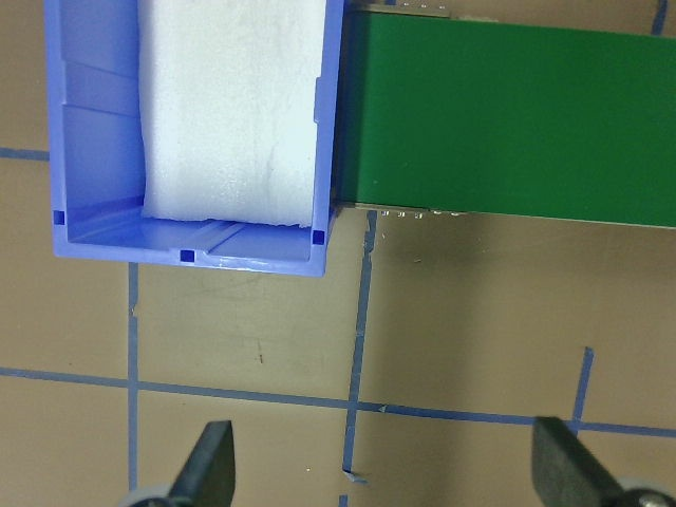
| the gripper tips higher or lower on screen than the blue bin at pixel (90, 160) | lower |
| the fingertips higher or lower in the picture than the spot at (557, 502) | higher |
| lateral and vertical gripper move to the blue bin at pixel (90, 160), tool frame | 20.8 centimeters to the left, then 10.6 centimeters up |
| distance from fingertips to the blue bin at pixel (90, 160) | 32.8 centimeters |
